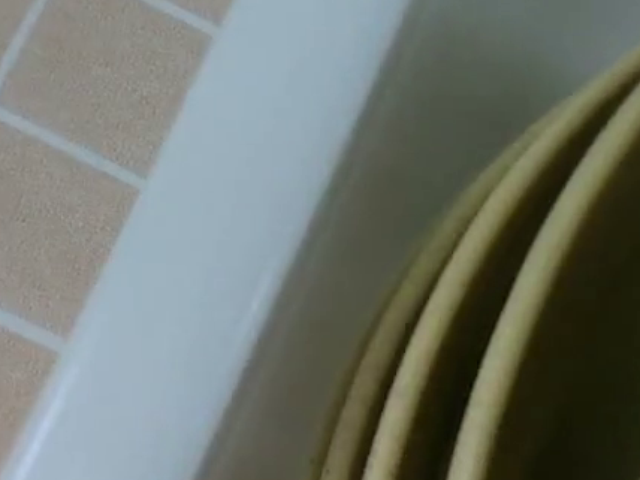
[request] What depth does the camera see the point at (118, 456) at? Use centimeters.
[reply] 18.5 centimeters.
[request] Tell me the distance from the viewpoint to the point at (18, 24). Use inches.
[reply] 12.5 inches.
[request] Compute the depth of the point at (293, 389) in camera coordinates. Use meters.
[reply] 0.310 meters.
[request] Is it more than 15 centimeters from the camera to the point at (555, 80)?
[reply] Yep.
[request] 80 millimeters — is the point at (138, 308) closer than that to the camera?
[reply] Nope.
